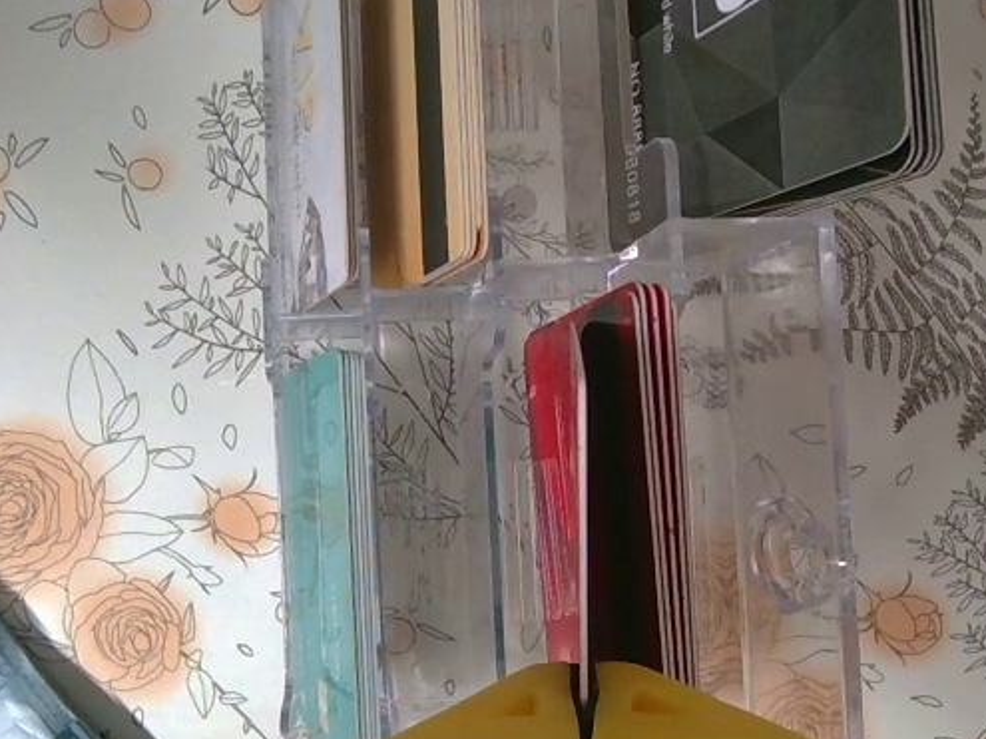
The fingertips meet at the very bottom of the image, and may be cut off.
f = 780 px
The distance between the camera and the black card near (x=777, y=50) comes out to 0.10 metres.
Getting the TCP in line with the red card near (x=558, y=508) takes 0.00 metres to the left and 0.02 metres up.
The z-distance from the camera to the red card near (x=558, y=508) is 0.09 metres.
